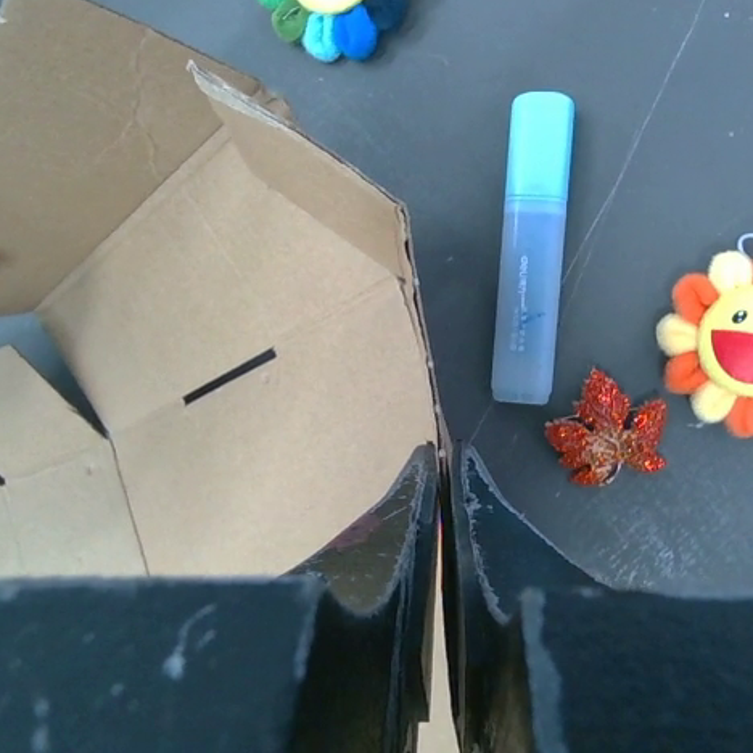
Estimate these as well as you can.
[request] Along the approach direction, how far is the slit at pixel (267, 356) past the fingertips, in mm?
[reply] 63 millimetres
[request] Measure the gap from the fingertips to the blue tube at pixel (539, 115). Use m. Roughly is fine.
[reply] 0.15 metres
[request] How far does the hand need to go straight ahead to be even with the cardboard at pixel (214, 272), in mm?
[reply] 84 millimetres
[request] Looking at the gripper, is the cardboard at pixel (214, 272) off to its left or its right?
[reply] Left
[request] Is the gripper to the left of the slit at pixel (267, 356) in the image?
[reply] No
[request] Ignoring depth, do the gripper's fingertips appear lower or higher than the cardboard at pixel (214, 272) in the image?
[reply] Lower
